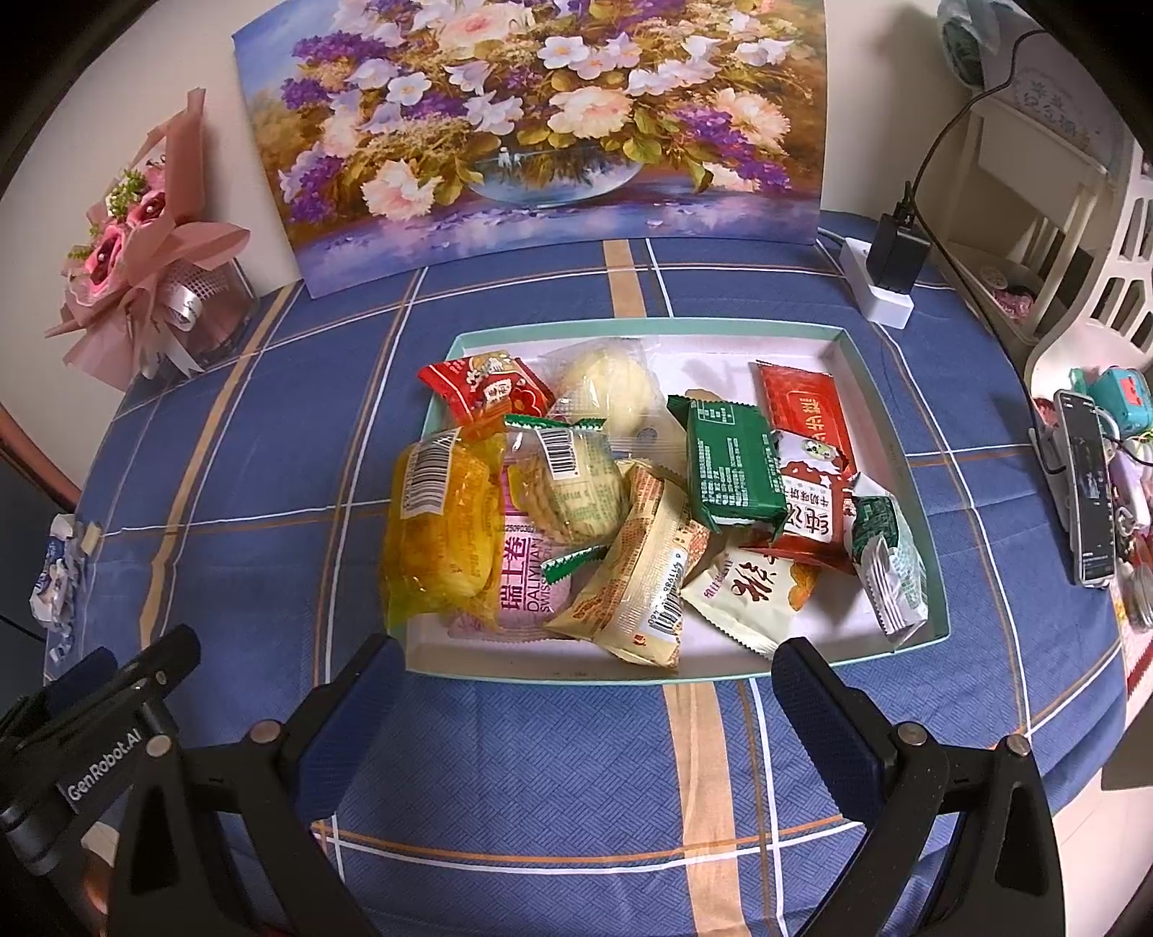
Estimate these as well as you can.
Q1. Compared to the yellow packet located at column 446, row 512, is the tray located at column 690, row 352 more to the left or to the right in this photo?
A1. Right

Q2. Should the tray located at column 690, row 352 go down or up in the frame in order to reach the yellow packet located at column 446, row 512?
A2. Down

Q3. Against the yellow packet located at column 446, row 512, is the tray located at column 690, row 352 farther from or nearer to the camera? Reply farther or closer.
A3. Farther

